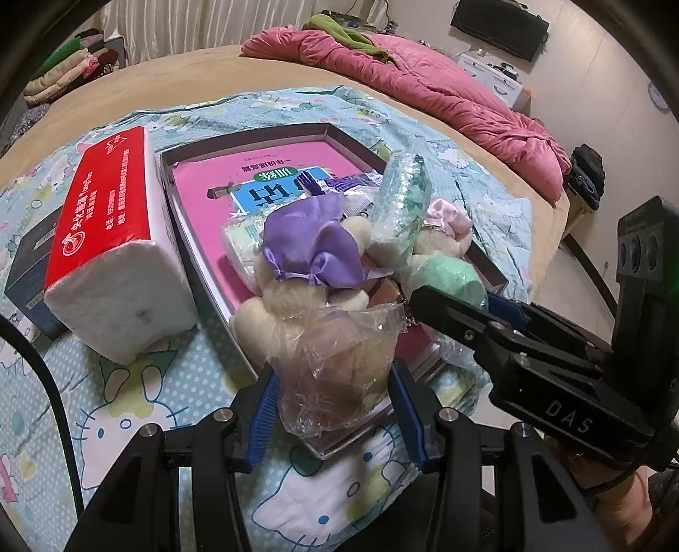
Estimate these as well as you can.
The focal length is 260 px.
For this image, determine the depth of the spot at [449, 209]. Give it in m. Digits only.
0.200

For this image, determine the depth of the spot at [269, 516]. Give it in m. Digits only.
0.096

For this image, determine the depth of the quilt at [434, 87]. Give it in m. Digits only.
0.581

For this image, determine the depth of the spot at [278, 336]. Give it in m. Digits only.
0.114

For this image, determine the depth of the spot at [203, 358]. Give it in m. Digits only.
0.149

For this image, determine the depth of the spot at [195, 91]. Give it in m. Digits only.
0.420

